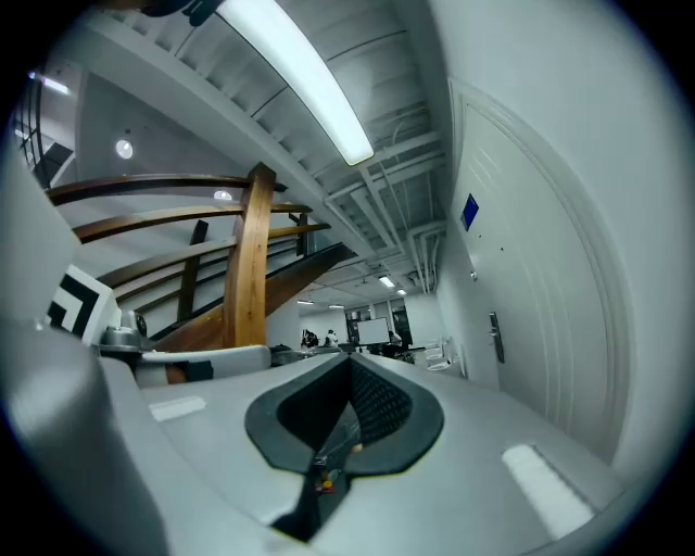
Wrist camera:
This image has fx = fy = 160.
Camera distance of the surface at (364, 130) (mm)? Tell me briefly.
About 727 millimetres from the camera.
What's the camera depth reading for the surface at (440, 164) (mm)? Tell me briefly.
I'd say 1035 millimetres.
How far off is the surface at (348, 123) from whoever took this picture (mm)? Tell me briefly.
It's about 675 millimetres away.
